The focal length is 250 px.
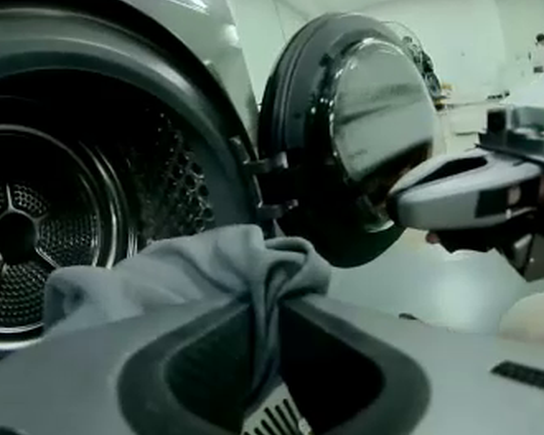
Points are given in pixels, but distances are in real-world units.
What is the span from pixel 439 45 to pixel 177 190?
5.95m

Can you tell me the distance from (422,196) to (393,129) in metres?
0.29

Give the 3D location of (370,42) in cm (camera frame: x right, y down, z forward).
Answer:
(16.6, -28.2, 32.9)

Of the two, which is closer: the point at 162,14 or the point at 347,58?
the point at 162,14

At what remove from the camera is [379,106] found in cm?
35.7

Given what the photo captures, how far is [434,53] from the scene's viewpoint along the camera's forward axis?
3.88 m

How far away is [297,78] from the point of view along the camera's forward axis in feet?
0.97

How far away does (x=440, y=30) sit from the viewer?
11.887 feet

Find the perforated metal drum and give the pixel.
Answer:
(0,233)

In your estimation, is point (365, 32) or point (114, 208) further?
point (114, 208)

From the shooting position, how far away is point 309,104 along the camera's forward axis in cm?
30.6

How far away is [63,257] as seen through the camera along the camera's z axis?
0.48m

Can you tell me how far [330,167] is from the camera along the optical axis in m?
0.33

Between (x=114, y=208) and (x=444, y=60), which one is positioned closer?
(x=114, y=208)

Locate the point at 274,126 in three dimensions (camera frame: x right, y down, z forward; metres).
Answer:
(0.004, -0.118, 0.304)

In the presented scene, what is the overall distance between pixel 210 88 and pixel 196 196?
27.3 centimetres

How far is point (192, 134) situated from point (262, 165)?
99mm

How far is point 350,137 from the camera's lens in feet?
1.08
